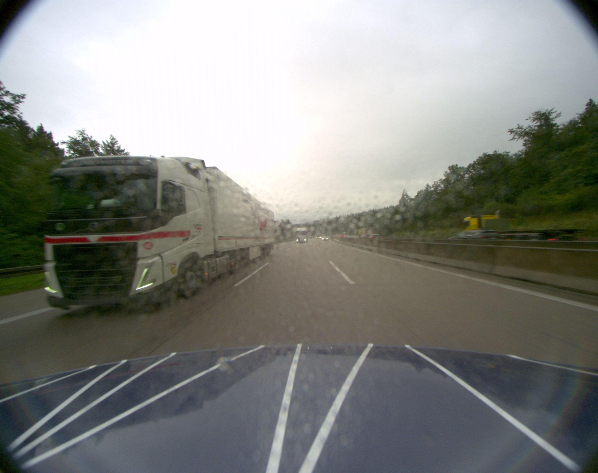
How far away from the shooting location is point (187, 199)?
18.6 ft

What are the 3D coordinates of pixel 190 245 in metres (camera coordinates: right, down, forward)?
(-2.91, 0.19, 5.59)

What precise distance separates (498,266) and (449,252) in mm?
2497

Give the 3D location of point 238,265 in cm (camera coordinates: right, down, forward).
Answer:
(-282, 121, 959)

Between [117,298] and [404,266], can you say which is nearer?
[117,298]

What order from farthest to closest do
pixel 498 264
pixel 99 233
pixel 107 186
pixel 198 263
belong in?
1. pixel 498 264
2. pixel 198 263
3. pixel 107 186
4. pixel 99 233

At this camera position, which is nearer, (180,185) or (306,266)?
(180,185)

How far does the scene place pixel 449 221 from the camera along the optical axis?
45745 mm

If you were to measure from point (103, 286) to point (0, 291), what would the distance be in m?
6.62

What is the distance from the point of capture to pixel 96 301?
434 cm

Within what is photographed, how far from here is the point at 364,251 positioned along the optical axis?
2059cm

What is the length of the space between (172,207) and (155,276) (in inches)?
71.8

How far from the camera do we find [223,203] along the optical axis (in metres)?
7.81

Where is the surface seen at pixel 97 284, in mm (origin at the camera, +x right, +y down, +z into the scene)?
(-4184, 950, 4339)

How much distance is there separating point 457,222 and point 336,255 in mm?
40536

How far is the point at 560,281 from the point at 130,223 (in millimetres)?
10412

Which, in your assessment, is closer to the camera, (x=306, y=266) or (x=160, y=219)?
(x=160, y=219)

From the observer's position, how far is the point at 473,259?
8198 millimetres

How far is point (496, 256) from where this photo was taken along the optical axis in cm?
729

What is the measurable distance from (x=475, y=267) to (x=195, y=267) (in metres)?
10.1

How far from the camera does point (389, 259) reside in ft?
46.5

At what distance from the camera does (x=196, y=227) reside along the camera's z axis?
5.95 metres

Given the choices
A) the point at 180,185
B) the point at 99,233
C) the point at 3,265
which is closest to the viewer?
the point at 99,233
